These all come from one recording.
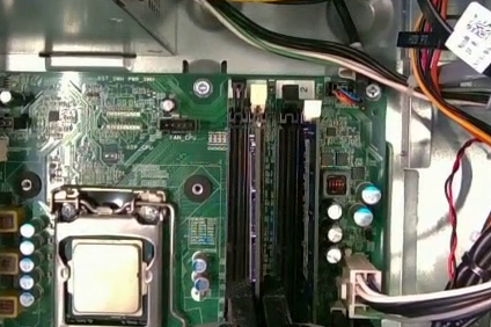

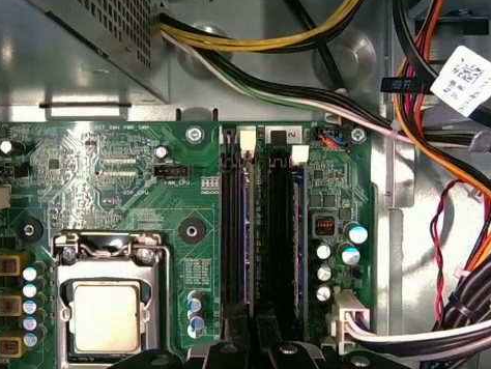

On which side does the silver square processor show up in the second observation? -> left
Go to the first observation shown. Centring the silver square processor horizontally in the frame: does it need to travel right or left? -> right
